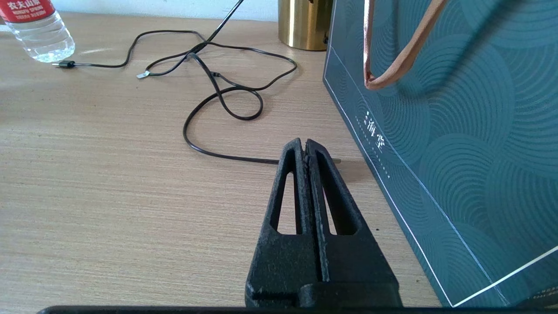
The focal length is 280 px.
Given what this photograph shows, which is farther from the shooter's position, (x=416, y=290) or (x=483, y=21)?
(x=416, y=290)

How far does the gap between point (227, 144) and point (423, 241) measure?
200mm

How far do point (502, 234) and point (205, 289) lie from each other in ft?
0.588

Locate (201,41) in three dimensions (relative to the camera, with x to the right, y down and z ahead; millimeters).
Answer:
(-128, -187, 451)

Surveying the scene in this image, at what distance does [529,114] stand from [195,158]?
0.253 metres

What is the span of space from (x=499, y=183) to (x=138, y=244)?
239mm

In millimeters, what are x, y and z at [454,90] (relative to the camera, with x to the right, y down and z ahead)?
(99, -38, 159)

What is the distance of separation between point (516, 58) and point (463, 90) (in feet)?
0.101

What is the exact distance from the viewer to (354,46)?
0.273 meters

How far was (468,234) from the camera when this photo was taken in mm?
158

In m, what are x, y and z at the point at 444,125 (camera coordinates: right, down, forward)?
(0.099, -0.019, 0.168)

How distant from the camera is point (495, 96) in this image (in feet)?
0.441

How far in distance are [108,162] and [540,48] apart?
12.86 inches

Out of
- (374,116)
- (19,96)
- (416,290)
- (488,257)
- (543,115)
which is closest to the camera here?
(543,115)

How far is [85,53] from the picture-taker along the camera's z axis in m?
0.432

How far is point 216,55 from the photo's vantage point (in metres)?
0.424

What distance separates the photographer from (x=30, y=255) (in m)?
0.212

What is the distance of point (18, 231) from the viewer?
0.226 meters

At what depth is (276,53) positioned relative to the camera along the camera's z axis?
0.425m

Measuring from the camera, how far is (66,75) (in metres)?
0.391

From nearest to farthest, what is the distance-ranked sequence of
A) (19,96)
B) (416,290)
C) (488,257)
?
(488,257) → (416,290) → (19,96)

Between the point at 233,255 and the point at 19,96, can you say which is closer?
the point at 233,255

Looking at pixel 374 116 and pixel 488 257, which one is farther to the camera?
pixel 374 116
